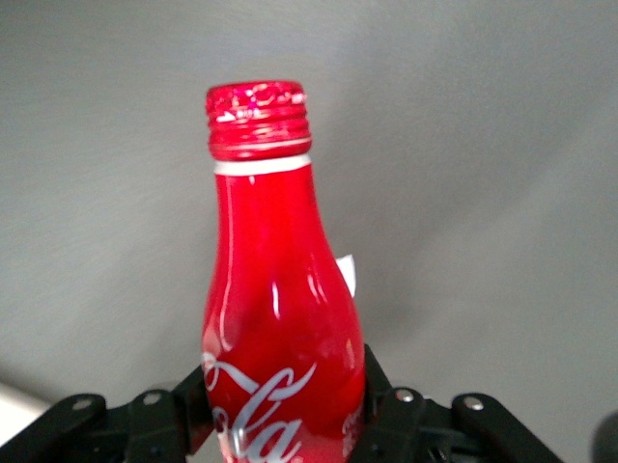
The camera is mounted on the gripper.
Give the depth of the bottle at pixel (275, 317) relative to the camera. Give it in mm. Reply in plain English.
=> The bottle at pixel (275, 317) has a depth from the camera of 94 mm.
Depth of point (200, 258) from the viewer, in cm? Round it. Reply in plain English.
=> Point (200, 258) appears at a camera distance of 22 cm.
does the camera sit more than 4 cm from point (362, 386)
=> Yep
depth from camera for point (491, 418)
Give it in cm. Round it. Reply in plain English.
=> Point (491, 418) is at a depth of 9 cm.
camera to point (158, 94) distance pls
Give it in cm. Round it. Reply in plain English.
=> In camera coordinates, point (158, 94) has a depth of 19 cm.
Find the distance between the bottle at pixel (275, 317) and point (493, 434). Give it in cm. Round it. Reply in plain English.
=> Point (493, 434) lies at a distance from the bottle at pixel (275, 317) of about 6 cm.
